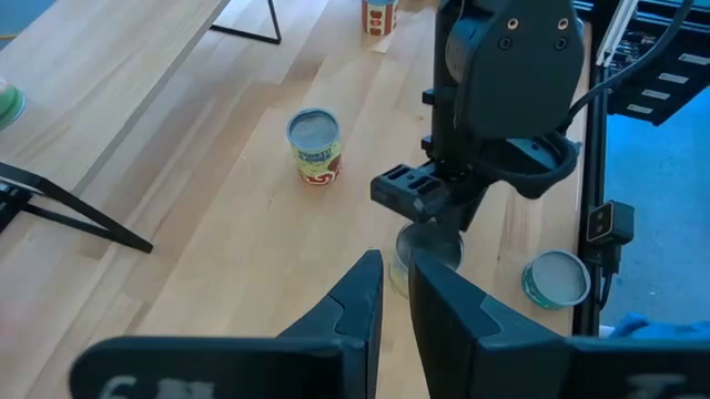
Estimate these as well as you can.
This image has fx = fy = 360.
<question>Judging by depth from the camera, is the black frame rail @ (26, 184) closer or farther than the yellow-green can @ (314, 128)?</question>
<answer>closer</answer>
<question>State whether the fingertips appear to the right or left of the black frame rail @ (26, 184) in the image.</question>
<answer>right</answer>
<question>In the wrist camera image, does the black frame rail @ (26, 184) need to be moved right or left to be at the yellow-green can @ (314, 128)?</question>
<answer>right</answer>
